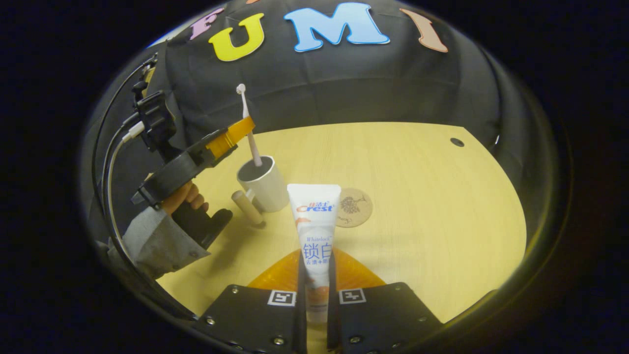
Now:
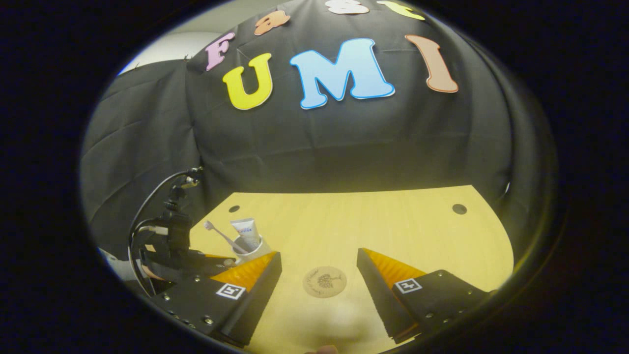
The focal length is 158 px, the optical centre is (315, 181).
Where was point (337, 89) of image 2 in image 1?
[334, 36]
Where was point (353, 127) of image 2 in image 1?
[349, 66]
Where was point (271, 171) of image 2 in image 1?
[263, 114]
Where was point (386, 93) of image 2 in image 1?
[382, 41]
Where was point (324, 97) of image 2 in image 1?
[320, 42]
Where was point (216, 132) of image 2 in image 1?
[201, 87]
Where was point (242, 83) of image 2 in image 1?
[230, 39]
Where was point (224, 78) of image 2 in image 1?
[210, 40]
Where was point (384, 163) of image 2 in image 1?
[380, 99]
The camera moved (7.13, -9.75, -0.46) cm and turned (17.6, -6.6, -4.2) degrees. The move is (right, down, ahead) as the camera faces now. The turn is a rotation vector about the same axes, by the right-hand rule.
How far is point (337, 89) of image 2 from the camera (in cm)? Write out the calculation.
Match in image 1: (334, 36)
Lens distortion: too large to triangulate
Depth ≈ 46.9 cm
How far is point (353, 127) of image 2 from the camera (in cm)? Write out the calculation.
Match in image 1: (349, 66)
Lens distortion: too large to triangulate
Depth ≈ 51.5 cm
